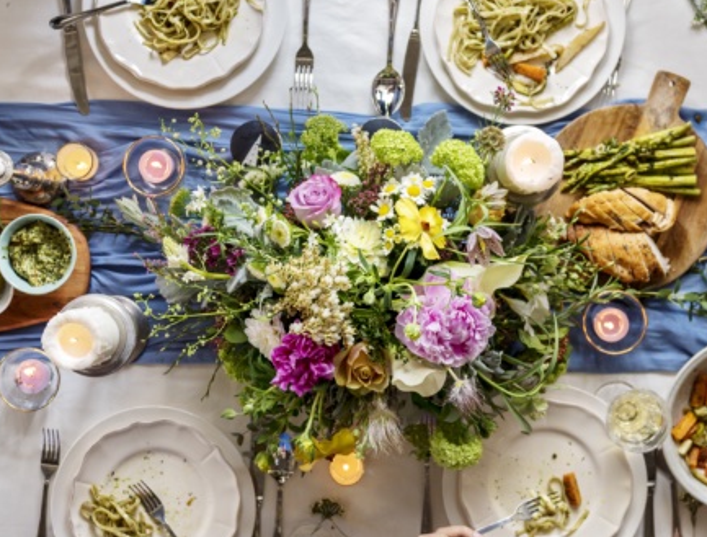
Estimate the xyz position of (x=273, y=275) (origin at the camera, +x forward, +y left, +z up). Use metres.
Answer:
(1.36, 0.11, -0.01)

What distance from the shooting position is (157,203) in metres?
1.87

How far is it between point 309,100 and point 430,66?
244 mm

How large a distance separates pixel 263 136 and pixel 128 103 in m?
0.32

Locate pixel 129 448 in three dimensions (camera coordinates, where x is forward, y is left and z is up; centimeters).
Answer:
(185, 42, -34)

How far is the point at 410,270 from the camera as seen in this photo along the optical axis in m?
1.43

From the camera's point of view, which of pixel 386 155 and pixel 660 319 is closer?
pixel 386 155

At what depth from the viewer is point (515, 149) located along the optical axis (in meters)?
1.52

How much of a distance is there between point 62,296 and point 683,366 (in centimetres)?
119

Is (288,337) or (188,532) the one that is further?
(188,532)

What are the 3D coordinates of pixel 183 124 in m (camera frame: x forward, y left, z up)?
(1.89, 0.33, 0.28)

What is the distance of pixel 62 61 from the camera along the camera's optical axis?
190 centimetres

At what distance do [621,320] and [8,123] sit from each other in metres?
1.24

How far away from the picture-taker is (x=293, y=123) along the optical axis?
5.94 feet

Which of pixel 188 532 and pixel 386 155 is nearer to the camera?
pixel 386 155

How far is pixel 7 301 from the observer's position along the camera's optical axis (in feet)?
5.92

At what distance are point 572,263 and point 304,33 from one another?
69 centimetres

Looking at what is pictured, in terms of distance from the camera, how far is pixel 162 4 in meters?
1.85

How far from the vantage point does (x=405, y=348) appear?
1392mm

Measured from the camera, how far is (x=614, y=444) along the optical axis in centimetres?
181

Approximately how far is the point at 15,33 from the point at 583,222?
3.80 ft
